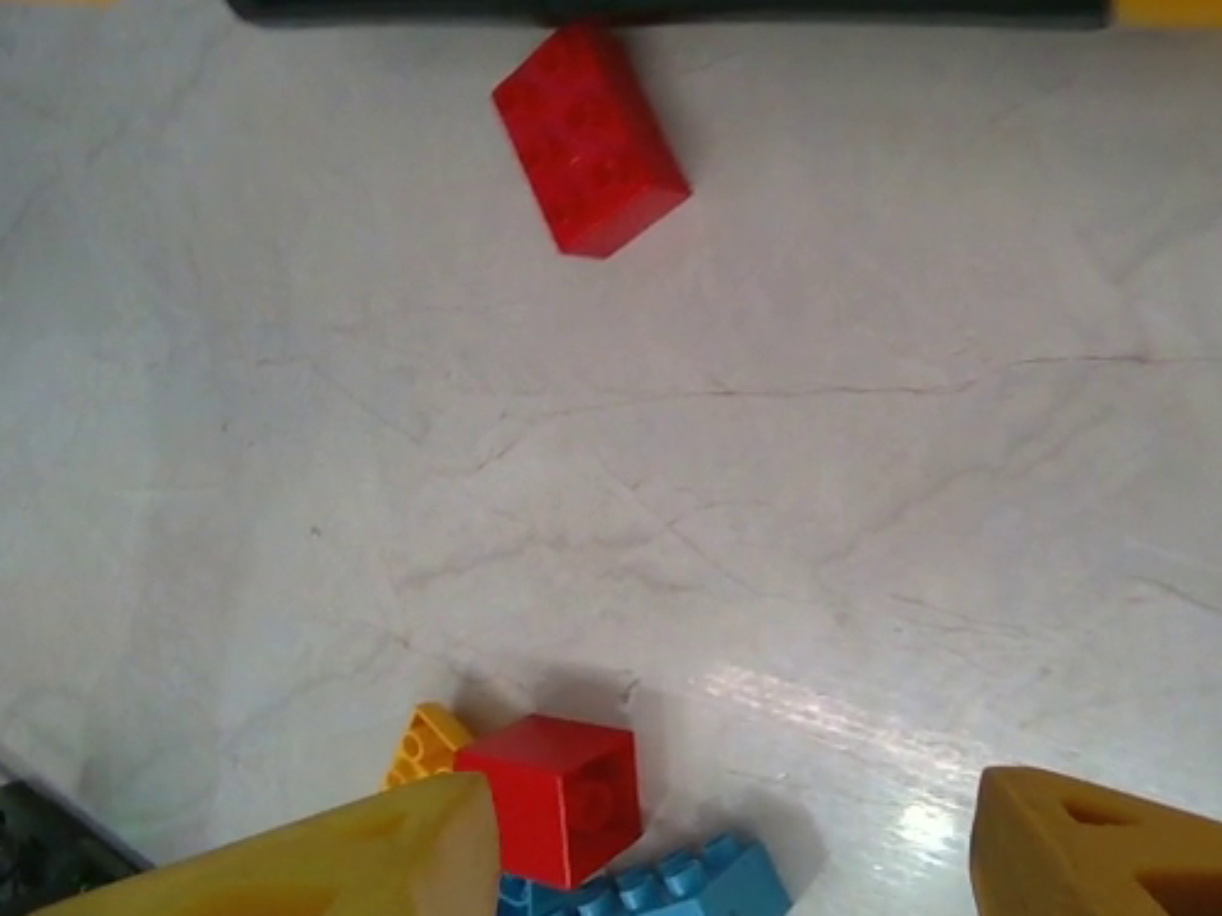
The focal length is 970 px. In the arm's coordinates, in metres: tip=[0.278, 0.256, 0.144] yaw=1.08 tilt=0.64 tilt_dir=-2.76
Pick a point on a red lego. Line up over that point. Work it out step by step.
Red lego: pixel (588, 140)
Where the gripper would land: (1036, 586)
Offset right in the picture ≈ -0.100 m
Offset up in the picture ≈ 0.105 m
Picture right, in the arm's axes = (cos(yaw), sin(yaw)) = (cos(1.08), sin(1.08)) = (0.471, 0.882)
Picture up, in the arm's axes = (-sin(yaw), cos(yaw)) = (-0.882, 0.471)
Move = offset right * picture right + offset up * picture up = -0.100 * (0.471, 0.882) + 0.105 * (-0.882, 0.471) = (-0.140, -0.039) m
Target = tip + move = (0.278, 0.256) + (-0.140, -0.039) = (0.138, 0.217) m
Length of the move = sqrt((-0.140)^2 + (-0.039)^2) = 0.145 m
Lined up before the move (within 0.02 m)? 0.145 >= 0.02, so no
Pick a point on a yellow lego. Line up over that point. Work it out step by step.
Yellow lego: pixel (424, 740)
Where the gripper would land: (1036, 586)
Offset right in the picture ≈ -0.170 m
Offset up in the picture ≈ -0.057 m
Picture right, in the arm's axes = (cos(yaw), sin(yaw)) = (cos(1.08), sin(1.08)) = (0.471, 0.882)
Picture up, in the arm's axes = (-sin(yaw), cos(yaw)) = (-0.882, 0.471)
Move = offset right * picture right + offset up * picture up = -0.170 * (0.471, 0.882) + (-0.057) * (-0.882, 0.471) = (-0.030, -0.177) m
Target = tip + move = (0.278, 0.256) + (-0.030, -0.177) = (0.248, 0.079) m
Length of the move = sqrt((-0.030)^2 + (-0.177)^2) = 0.180 m
Lined up before the move (within 0.02 m)? 0.180 >= 0.02, so no
